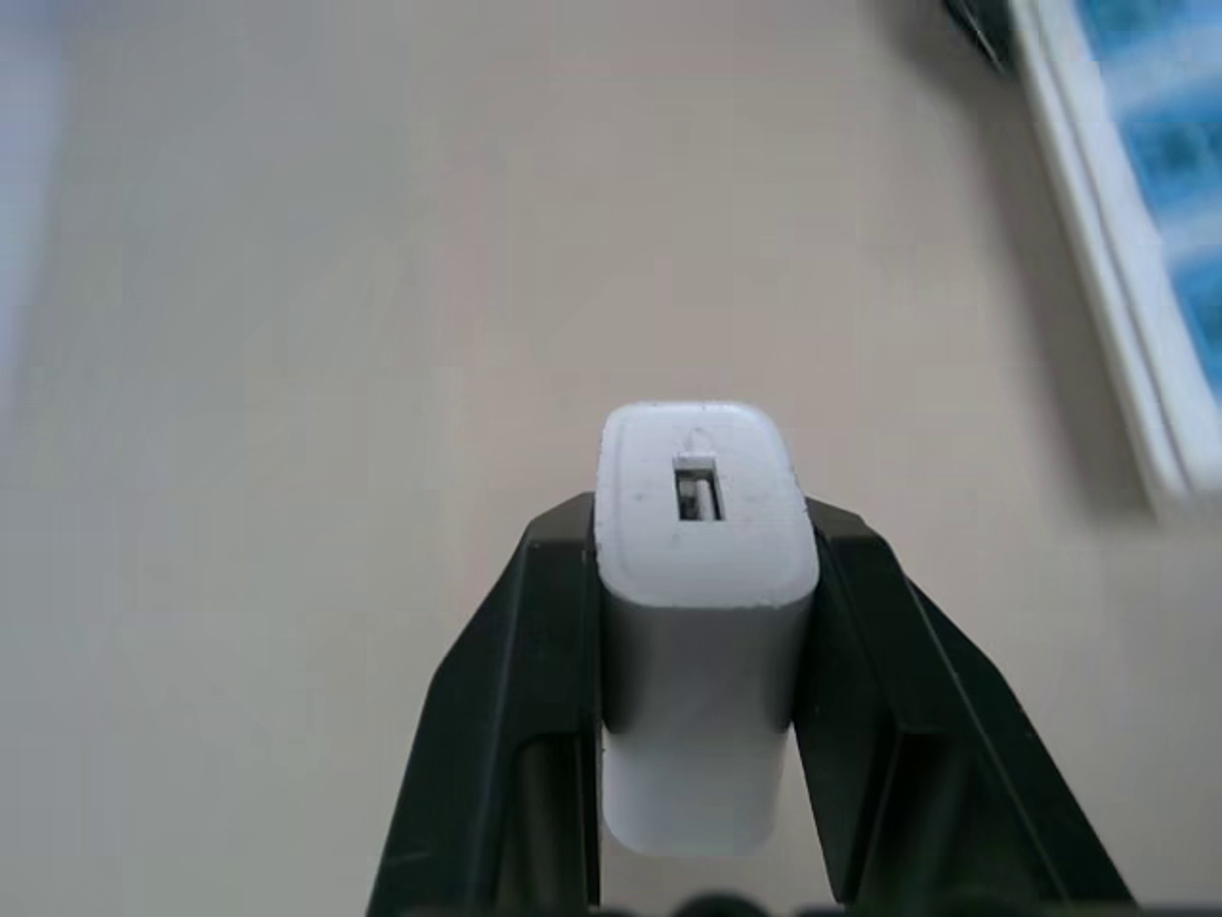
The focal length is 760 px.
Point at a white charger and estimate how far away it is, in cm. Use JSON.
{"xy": [701, 612], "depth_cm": 7.4}
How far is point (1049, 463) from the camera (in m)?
0.187
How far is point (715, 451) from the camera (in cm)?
9.3
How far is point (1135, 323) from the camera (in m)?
0.180
